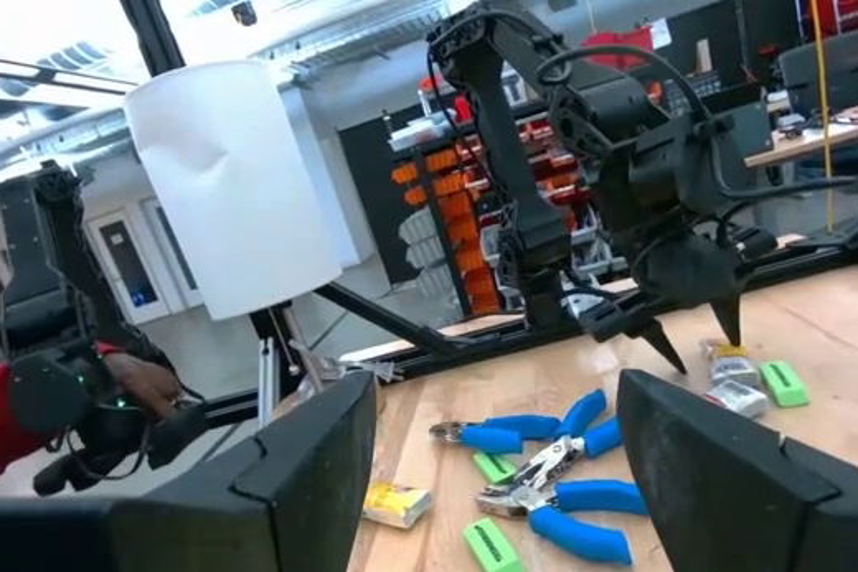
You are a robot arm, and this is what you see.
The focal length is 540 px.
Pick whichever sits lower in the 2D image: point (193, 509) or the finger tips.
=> Point (193, 509)
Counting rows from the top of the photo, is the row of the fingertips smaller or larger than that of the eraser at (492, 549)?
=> Smaller
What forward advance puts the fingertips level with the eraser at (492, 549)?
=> About 17.5 cm
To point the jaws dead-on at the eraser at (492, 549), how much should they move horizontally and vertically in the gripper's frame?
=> 2.1 cm to the right / 22.0 cm down
